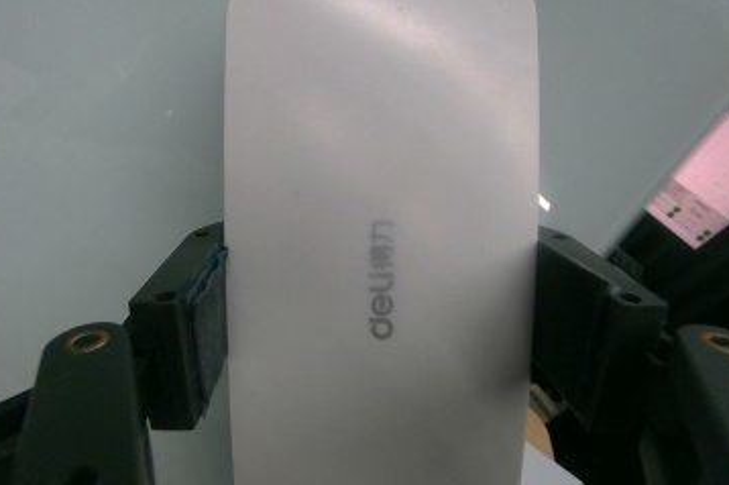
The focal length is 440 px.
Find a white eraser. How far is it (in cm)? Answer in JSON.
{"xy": [379, 145], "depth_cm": 8.8}
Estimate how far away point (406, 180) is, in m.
0.088
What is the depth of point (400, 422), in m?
0.090
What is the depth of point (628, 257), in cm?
147.0
